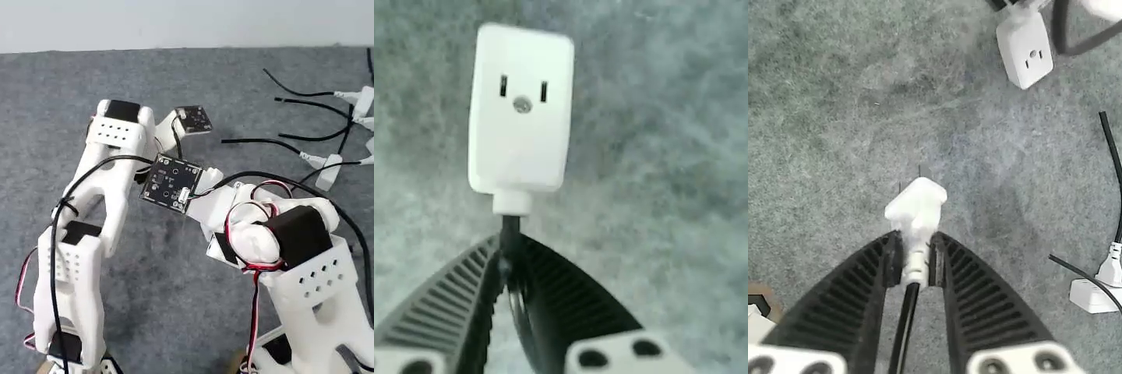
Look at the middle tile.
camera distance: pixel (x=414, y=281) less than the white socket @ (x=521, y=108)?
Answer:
no
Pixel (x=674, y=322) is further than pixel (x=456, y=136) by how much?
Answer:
Estimated 0.035 meters.
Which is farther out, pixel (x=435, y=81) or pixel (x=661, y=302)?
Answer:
Pixel (x=661, y=302) sits farther back.
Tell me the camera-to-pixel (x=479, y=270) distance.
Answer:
The camera is 0.104 meters from pixel (x=479, y=270).
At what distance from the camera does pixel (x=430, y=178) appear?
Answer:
Pixel (x=430, y=178) sits about 0.146 meters away.
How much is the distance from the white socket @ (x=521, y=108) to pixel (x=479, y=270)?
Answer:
I'd say 0.053 meters.
